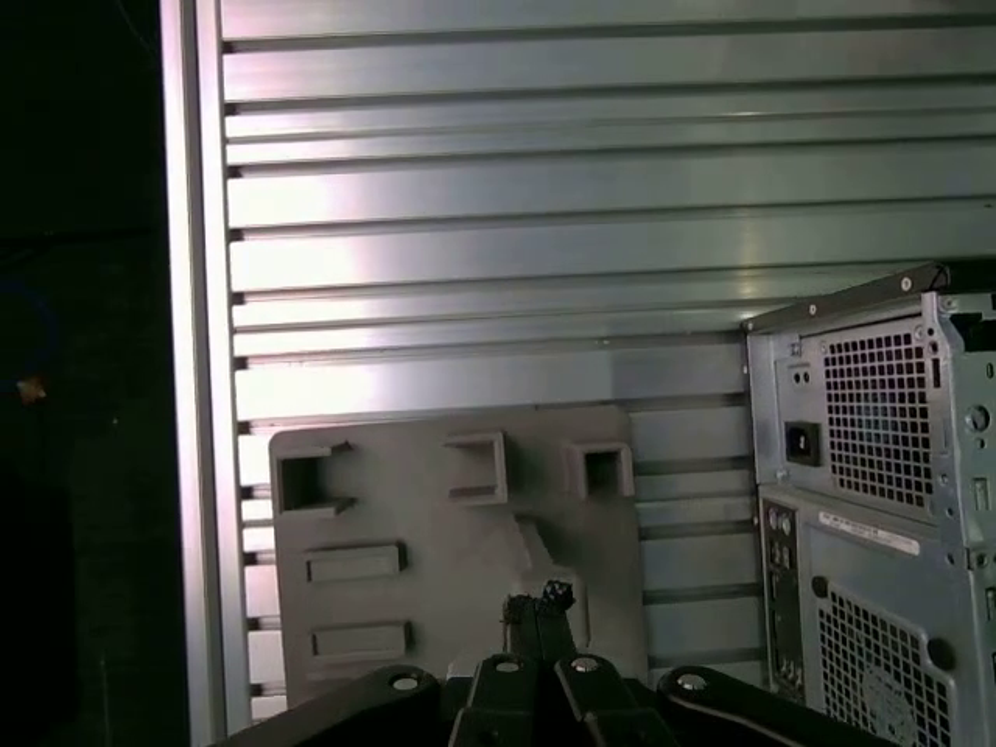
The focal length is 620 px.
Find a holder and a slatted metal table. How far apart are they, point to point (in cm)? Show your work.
Holder: at (422, 515), depth ≈ 37.1 cm
Slatted metal table: at (498, 204), depth ≈ 38.6 cm
Gap in the image plane ≈ 19.7 cm
Depth gap = 38.6 − 37.1 = 1.5 cm
Distance = √(gap in the image plane² + depth gap²) = √(19.7² + 1.5²) = 19.8 cm
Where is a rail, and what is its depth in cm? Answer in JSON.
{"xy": [195, 375], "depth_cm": 37.8}
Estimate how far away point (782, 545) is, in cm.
34.9
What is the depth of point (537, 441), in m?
0.38
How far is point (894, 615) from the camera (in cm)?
25.2
